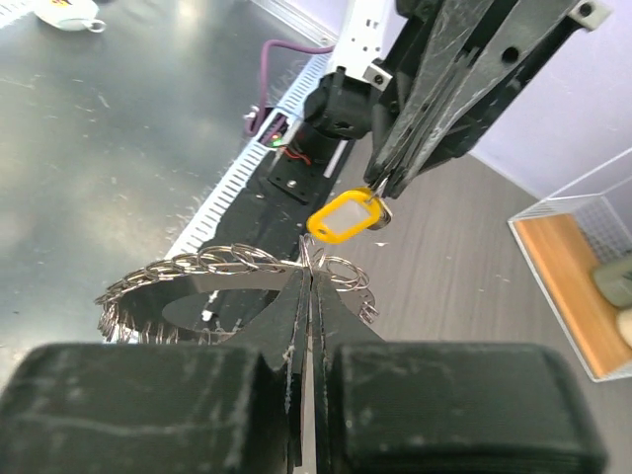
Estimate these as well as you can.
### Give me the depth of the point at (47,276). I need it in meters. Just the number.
0.382

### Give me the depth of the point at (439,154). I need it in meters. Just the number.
0.218

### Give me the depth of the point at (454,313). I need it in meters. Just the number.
0.570

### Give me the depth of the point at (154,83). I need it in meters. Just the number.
0.538

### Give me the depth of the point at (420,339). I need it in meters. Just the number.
0.525

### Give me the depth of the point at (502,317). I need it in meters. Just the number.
0.604

